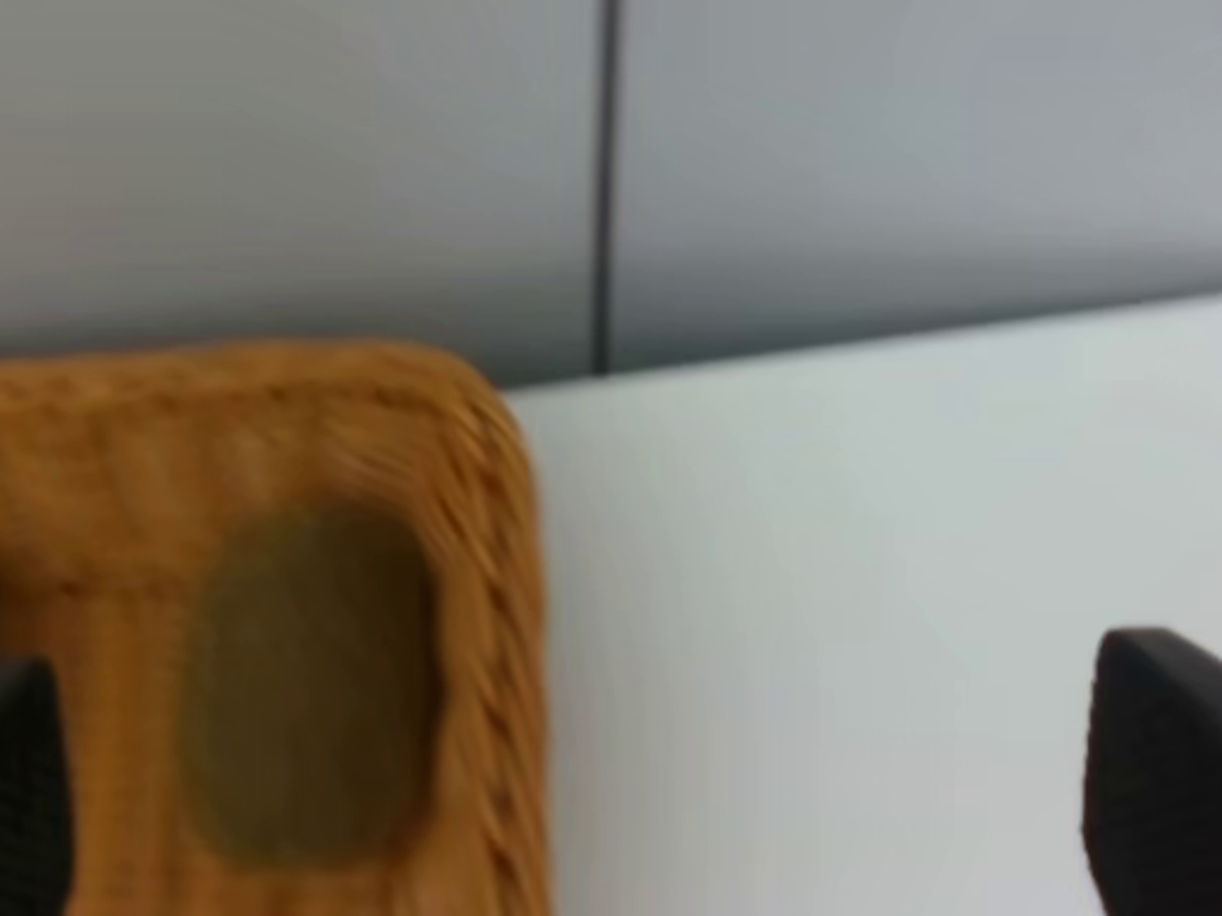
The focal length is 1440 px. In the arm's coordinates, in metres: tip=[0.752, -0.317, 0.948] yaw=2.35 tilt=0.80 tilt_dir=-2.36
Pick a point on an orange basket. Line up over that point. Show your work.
Orange basket: at (481, 486)
Spot straight below the gripper: (551, 865)
Gap right in the image ≈ -0.015 m
Gap up in the image ≈ 0.076 m
Image right, in the arm's axes = (cos(yaw), sin(yaw)) = (cos(2.35), sin(2.35)) = (-0.703, 0.711)
Image up, in the arm's axes = (-sin(yaw), cos(yaw)) = (-0.711, -0.703)
Move = gap right · image right + gap up · image up = -0.015 · (-0.703, 0.711) + 0.076 · (-0.711, -0.703) = (-0.043, -0.064) m
Goal = tip + move = (0.752, -0.317) + (-0.043, -0.064) = (0.709, -0.381) m
Distance to move = √((-0.043)² + (-0.064)²) = 0.077 m
Lined up before moving (within 0.02 m)? 0.077 ≥ 0.02, so no
